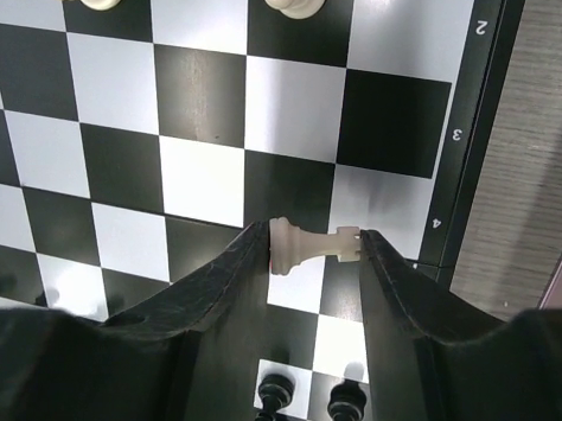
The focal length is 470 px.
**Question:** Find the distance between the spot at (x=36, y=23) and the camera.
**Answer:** 15.8 centimetres

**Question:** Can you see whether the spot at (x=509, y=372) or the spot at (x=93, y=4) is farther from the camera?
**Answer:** the spot at (x=93, y=4)

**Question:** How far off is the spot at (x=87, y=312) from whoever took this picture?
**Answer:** 22.0 centimetres

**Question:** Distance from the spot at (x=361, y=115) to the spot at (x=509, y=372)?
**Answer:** 11.3 centimetres

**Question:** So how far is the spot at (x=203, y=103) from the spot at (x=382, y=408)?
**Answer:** 10.9 centimetres

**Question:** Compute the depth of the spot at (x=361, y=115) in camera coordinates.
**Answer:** 14.2 centimetres

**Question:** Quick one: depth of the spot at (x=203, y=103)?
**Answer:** 15.5 centimetres

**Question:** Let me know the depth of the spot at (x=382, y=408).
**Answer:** 8.7 centimetres

